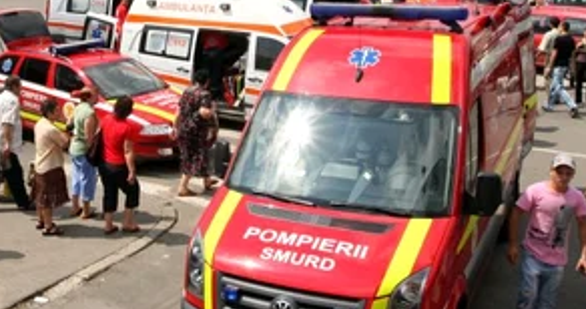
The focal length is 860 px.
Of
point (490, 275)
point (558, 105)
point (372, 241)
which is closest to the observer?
point (372, 241)

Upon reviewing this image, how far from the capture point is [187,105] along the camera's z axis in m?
10.8

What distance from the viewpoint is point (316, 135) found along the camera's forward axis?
6.77 meters

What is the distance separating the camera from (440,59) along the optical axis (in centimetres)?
702

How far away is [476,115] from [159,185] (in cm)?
586

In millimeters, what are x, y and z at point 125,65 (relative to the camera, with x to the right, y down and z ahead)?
(-2635, -1399, 13305)

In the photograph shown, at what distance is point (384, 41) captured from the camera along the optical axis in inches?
284

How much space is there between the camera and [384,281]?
562 centimetres

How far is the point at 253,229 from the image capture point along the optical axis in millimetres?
6087

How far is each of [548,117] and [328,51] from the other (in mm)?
11479

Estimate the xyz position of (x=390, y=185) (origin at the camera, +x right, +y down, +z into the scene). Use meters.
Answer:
(0.69, 0.22, 6.47)

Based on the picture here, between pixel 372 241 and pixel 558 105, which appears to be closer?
pixel 372 241

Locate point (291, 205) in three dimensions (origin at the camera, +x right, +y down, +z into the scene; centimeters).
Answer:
(-2, 37, 636)

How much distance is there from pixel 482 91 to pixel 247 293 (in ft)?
9.78

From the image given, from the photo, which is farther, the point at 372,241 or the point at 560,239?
the point at 560,239

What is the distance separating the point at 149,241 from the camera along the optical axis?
9690 mm

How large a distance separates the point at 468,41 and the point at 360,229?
2180mm

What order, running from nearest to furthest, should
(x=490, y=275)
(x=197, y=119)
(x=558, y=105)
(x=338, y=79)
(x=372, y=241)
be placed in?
(x=372, y=241), (x=338, y=79), (x=490, y=275), (x=197, y=119), (x=558, y=105)

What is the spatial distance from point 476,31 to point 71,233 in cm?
499

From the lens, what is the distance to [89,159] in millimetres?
9916

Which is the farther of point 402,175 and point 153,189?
point 153,189

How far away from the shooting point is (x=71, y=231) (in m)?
9.82

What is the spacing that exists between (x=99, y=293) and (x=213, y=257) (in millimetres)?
2703
